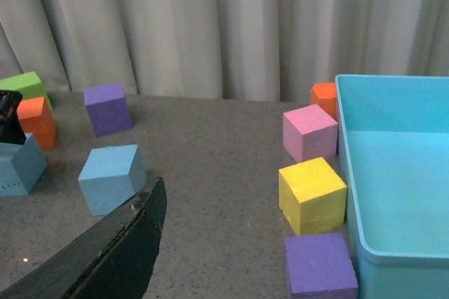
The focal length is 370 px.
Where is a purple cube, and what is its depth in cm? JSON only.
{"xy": [321, 278], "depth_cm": 32.0}
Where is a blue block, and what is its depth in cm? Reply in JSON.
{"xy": [111, 176], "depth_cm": 42.3}
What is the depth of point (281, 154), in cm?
55.9
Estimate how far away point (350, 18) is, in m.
0.660
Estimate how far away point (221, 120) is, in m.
0.642
